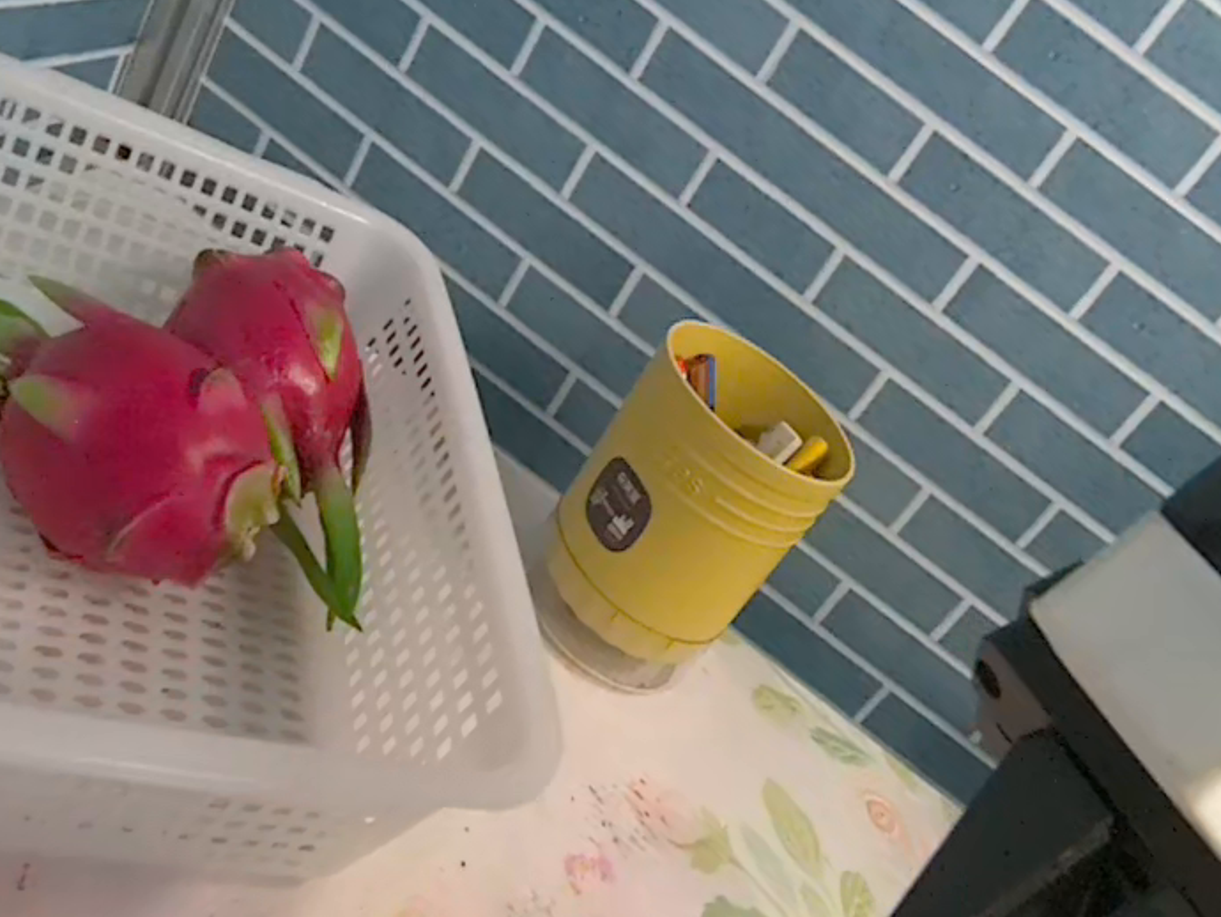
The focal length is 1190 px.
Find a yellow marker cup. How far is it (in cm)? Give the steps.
Location: (675, 523)
Edges: (580, 668), (785, 366)
Size in the image = sqrt((785 - 580)**2 + (668 - 366)**2) = 365 px
Physical size ~ 18.4 cm
Depth = focal length * physical size / size in the image = 1190 * 18.4 / 365 = 60.0 cm
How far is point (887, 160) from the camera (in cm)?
66.6
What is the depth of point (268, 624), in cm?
51.0
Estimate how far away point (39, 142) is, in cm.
53.9
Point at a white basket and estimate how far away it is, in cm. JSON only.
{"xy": [167, 765], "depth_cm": 31.8}
